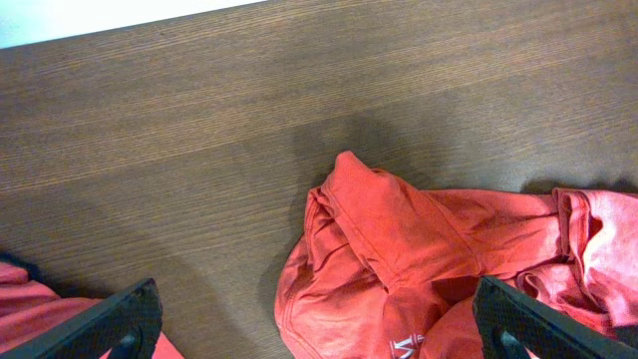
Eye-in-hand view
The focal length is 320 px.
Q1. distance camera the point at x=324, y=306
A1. It's about 31.6 centimeters away.

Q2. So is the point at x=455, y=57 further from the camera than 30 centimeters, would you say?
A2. yes

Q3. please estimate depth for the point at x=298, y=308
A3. Somewhere near 31.4 centimeters.

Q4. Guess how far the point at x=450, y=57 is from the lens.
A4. 38.7 centimeters.

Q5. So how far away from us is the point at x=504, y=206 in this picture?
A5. 36.4 centimeters from the camera.

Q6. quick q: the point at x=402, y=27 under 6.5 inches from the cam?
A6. no

